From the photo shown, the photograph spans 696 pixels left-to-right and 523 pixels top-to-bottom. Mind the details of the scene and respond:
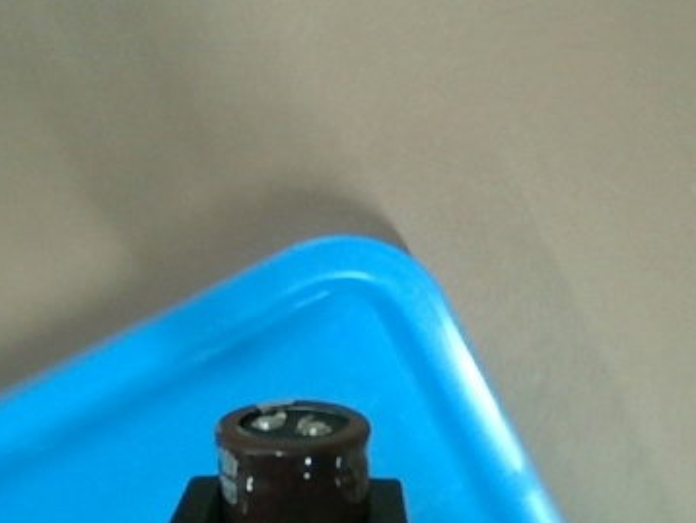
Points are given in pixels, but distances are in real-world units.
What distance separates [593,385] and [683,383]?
34 millimetres

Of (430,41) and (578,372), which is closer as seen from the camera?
(430,41)

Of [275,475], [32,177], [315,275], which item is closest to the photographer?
[275,475]

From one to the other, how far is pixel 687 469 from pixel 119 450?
219 mm

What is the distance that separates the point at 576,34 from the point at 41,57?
0.615 ft

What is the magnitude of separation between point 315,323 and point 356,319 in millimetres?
15

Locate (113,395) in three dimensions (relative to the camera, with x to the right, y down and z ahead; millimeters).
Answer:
(-79, 45, 252)

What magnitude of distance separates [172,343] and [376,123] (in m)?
0.104

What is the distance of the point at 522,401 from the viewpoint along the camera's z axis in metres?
0.287

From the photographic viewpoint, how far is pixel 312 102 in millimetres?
266

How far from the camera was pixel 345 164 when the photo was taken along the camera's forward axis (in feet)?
0.887

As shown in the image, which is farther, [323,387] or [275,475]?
[323,387]

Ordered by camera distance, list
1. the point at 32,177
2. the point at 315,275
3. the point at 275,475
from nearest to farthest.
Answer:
the point at 275,475, the point at 315,275, the point at 32,177

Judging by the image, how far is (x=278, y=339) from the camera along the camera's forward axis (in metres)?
0.278

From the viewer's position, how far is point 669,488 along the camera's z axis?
0.295m

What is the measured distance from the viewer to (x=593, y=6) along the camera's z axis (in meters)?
0.263

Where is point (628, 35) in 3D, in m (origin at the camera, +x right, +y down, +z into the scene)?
(0.099, -0.079, 0.265)

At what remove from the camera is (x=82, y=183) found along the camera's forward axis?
269 mm

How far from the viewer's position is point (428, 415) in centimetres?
28.5

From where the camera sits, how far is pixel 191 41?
262 mm

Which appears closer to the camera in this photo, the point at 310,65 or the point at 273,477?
the point at 273,477

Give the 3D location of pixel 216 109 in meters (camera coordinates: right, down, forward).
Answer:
(-0.046, -0.054, 0.266)
